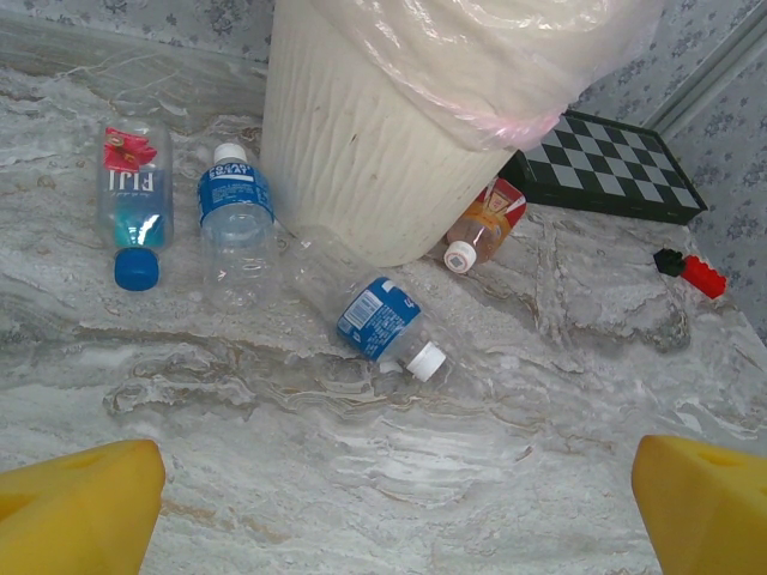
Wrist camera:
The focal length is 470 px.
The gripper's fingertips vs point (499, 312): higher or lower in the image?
lower
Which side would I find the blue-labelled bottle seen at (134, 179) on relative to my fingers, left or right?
left
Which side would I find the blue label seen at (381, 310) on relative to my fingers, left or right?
left
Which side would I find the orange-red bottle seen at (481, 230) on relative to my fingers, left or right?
right
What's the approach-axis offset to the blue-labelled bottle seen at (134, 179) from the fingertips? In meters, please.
0.306
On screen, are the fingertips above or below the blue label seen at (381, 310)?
below
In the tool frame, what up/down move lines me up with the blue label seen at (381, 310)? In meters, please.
down 0.110
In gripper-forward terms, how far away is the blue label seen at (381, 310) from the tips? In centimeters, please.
26.9
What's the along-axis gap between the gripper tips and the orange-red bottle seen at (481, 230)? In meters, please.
0.404
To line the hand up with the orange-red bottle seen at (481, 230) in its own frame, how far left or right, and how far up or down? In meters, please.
right 0.090, then down 0.086
